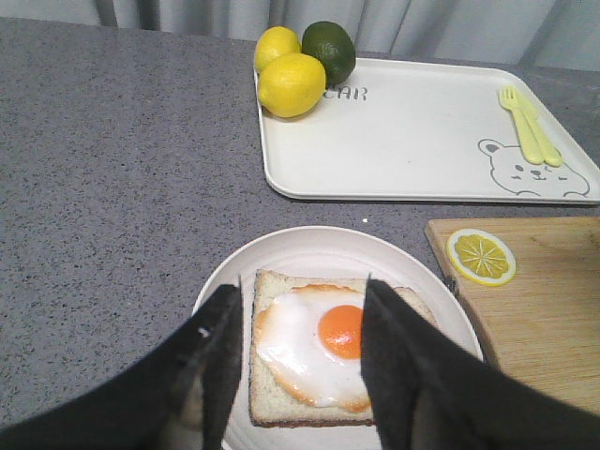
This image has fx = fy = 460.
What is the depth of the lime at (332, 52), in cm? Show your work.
Physical size ≈ 7.5 cm
Opposite edges: (311, 24), (349, 74)
Size in the image = √((349 − 311)² + (74 − 24)²) = 63 px
Distance = focal length × physical size ÷ size in the image = 460 × 7.5 ÷ 63 = 54.8 cm
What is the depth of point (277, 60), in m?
0.489
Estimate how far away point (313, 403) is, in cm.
28.1
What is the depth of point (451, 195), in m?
0.451
